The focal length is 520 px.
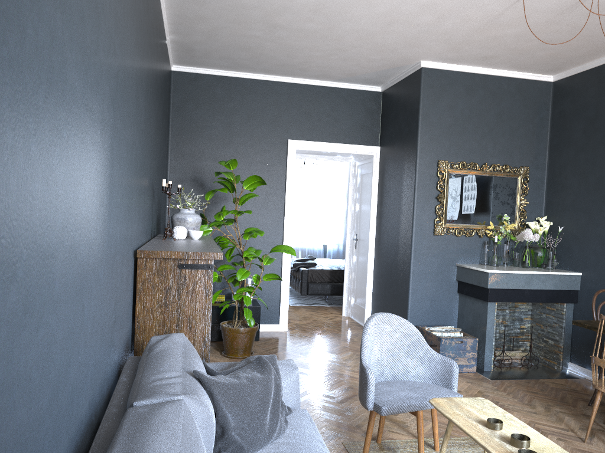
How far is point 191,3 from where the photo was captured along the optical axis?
160 inches

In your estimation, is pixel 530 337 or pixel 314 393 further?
pixel 530 337

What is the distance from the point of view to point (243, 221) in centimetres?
611

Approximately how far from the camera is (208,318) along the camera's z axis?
2.90 m

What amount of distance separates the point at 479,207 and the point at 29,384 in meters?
5.06

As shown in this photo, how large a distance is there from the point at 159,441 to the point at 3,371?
1.99 feet

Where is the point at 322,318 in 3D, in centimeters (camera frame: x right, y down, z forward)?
(28, 114, 713)

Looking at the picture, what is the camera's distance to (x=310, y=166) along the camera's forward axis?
1086 centimetres

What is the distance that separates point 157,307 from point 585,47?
4265mm

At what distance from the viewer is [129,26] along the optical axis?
7.44 ft

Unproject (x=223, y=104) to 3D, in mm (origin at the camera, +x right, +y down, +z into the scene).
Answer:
(-905, -1495, 6009)

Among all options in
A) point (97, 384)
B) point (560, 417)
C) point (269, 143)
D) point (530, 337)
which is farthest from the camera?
point (269, 143)

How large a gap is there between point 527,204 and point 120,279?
4.63 meters

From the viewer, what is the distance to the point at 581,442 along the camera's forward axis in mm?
3422

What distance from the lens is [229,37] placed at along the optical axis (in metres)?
4.82

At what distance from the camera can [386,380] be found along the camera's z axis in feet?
10.6

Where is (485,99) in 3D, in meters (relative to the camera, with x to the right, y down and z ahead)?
(1.90, -1.40, 5.44)

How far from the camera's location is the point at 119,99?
2062 millimetres

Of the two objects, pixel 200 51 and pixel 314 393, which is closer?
pixel 314 393

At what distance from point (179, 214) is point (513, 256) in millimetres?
3392

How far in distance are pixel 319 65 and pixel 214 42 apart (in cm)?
119

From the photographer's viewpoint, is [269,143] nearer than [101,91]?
No

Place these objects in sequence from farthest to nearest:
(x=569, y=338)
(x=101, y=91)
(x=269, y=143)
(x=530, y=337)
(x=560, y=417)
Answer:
(x=269, y=143) > (x=530, y=337) > (x=569, y=338) > (x=560, y=417) > (x=101, y=91)
